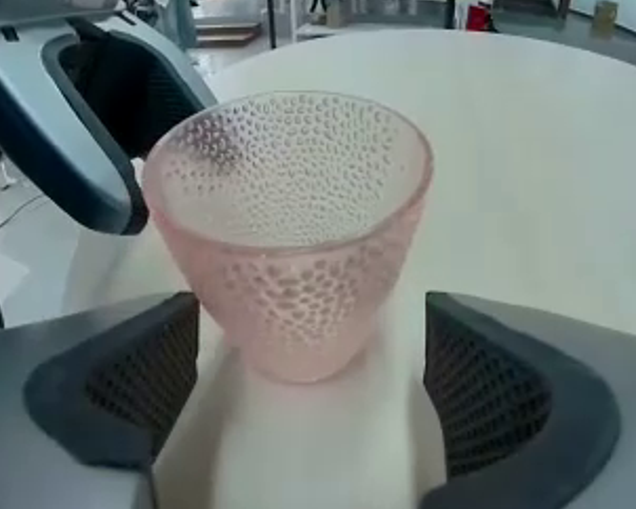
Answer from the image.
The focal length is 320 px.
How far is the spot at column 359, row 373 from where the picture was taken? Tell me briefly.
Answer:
Estimated at 14.6 centimeters.
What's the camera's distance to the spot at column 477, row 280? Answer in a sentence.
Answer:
Its depth is about 17.5 centimeters.
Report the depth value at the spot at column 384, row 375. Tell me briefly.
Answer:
Estimated at 14.5 centimeters.
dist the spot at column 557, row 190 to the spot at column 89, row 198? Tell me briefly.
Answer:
Roughly 30.0 centimeters.
